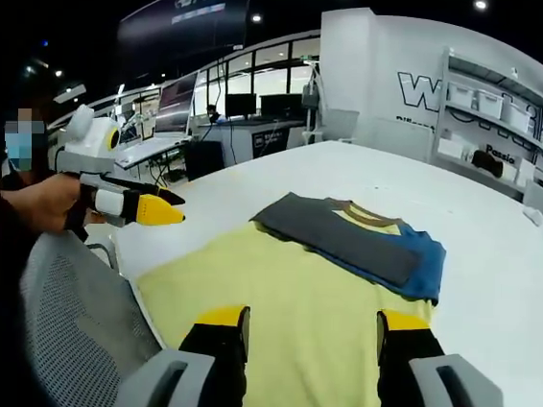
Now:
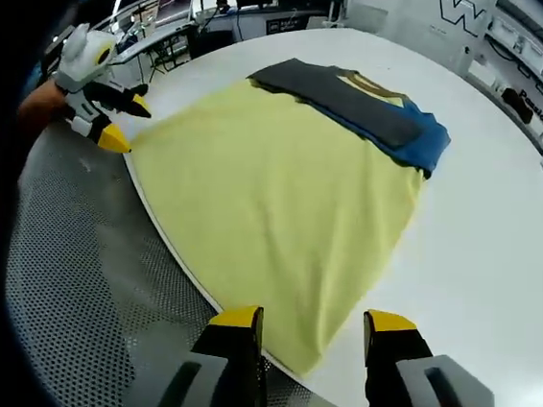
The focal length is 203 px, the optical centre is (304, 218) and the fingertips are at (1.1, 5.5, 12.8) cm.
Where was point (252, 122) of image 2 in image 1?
[267, 278]
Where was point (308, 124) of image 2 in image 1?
[320, 276]
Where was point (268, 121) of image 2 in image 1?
[282, 277]
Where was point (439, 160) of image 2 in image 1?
[442, 280]
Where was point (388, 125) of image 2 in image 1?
[391, 262]
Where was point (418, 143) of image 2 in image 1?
[421, 270]
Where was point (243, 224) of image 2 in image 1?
[282, 385]
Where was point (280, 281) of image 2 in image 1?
out of view
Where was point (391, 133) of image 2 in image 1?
[396, 270]
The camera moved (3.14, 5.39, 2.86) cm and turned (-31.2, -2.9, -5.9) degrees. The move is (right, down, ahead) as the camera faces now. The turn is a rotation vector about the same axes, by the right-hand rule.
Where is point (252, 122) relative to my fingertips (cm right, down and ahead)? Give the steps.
In image 1: (267, 278)
Lens distortion: too large to triangulate
Depth ≈ 23.7 cm
Right of the camera ≈ -6.7 cm
Down from the camera ≈ -12.5 cm
Offset = (right, down, depth) − fingertips = (-6.7, -12.5, 23.7) − (1.1, 5.5, 12.8) = (-7.8, -18.0, 10.9) cm
Between the fingers? no
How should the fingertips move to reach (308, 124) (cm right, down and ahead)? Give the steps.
In image 1: (320, 276)
Lens distortion: too large to triangulate
Depth ≈ 23.9 cm
Right of the camera ≈ 0.5 cm
Down from the camera ≈ -12.0 cm
Offset = (right, down, depth) − fingertips = (0.5, -12.0, 23.9) − (1.1, 5.5, 12.8) = (-0.6, -17.5, 11.1) cm
Between the fingers? no
